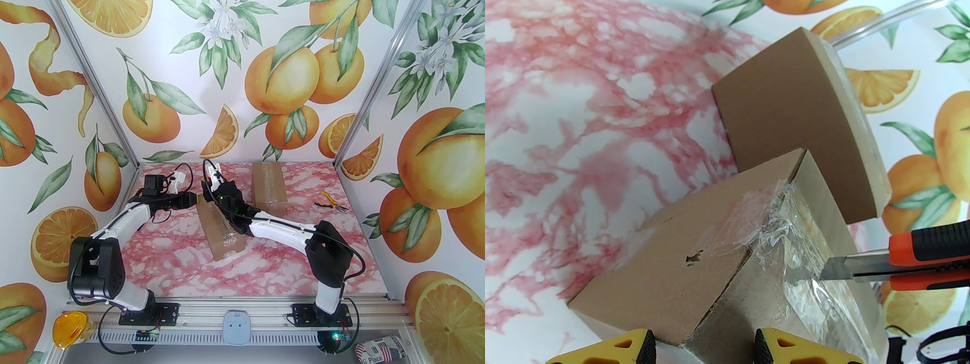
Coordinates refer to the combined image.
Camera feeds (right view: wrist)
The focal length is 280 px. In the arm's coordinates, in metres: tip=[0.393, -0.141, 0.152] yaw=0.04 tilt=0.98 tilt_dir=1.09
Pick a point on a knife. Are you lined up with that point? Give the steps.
Knife: pixel (925, 248)
Where the gripper would land, going straight down: (688, 332)
Error right in the picture ~ 0.055 m
Error up in the picture ~ 0.022 m
Picture right, in the arm's axes = (cos(yaw), sin(yaw)) = (cos(0.04), sin(0.04)) = (0.999, 0.040)
Picture up, in the arm's axes = (-sin(yaw), cos(yaw)) = (-0.040, 0.999)
Move = error right * picture right + error up * picture up = 0.055 * (0.999, 0.040) + 0.022 * (-0.040, 0.999) = (0.054, 0.024) m
Goal = tip + move = (0.393, -0.141) + (0.054, 0.024) = (0.447, -0.117) m
Length of the move = sqrt(0.054**2 + 0.024**2) = 0.059 m
Lined up (within 0.02 m)? 0.059 >= 0.02, so no
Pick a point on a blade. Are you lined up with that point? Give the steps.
Blade: pixel (837, 267)
Where the gripper would land, going straight down: (688, 332)
Error right in the picture ~ 0.068 m
Error up in the picture ~ 0.022 m
Picture right, in the arm's axes = (cos(yaw), sin(yaw)) = (cos(0.04), sin(0.04)) = (0.999, 0.040)
Picture up, in the arm's axes = (-sin(yaw), cos(yaw)) = (-0.040, 0.999)
Move = error right * picture right + error up * picture up = 0.068 * (0.999, 0.040) + 0.022 * (-0.040, 0.999) = (0.067, 0.025) m
Goal = tip + move = (0.393, -0.141) + (0.067, 0.025) = (0.460, -0.116) m
Length of the move = sqrt(0.067**2 + 0.025**2) = 0.072 m
Lined up (within 0.02 m)? 0.072 >= 0.02, so no
